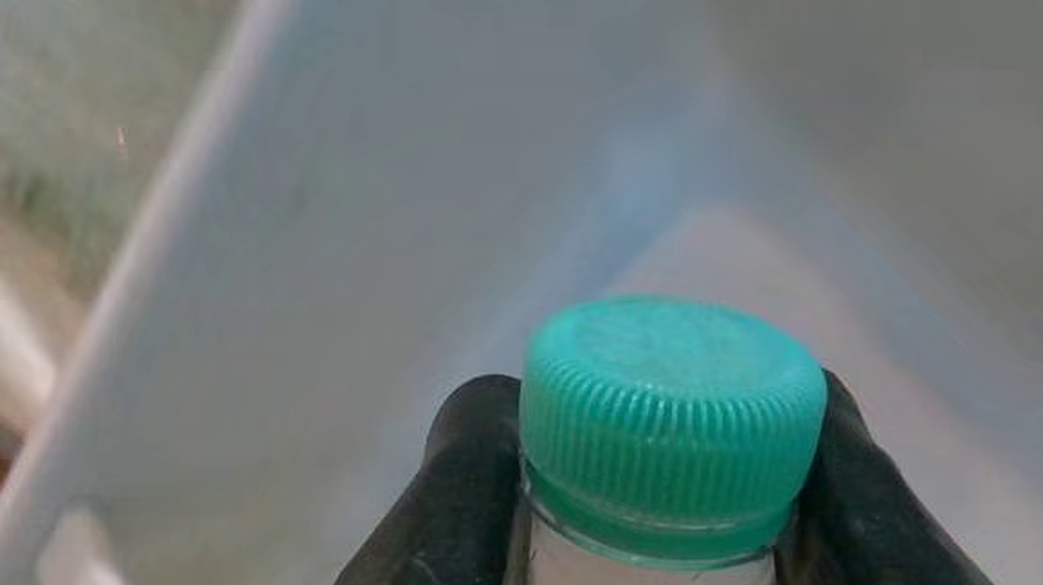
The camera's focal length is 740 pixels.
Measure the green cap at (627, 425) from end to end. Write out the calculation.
True size ≈ 2.8 cm
Endpoints: (521, 408), (810, 456)
Size in pixels = sqrt((810 - 521)^2 + (456 - 408)^2) = 293 px
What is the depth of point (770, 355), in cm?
7.6
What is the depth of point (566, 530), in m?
0.07
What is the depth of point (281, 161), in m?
0.12
